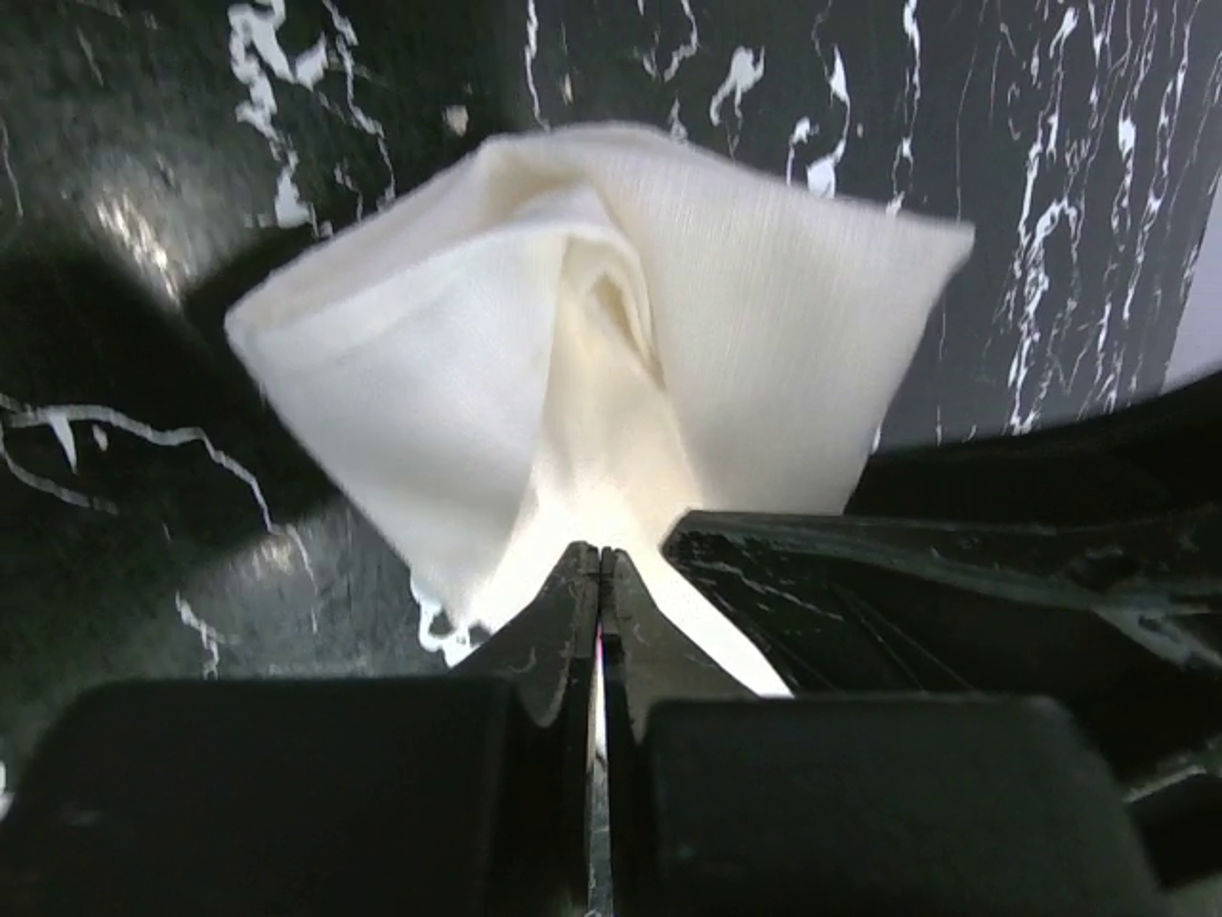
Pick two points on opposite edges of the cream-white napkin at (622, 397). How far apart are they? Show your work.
Real size ≈ 12.0 cm
Edges: (262, 285), (860, 471)
Size in the image = √((860 - 262)² + (471 - 285)²) = 626 px
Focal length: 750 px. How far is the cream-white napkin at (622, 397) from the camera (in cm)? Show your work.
Distance = focal length · real size / size in the image = 750 · 12.0 / 626 = 14.4 cm
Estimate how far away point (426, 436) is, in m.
0.139
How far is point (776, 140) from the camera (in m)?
0.202
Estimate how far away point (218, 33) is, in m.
0.115
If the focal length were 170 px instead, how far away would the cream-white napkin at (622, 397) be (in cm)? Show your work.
Distance = focal length · real size / size in the image = 170 · 12.0 / 626 = 3.3 cm
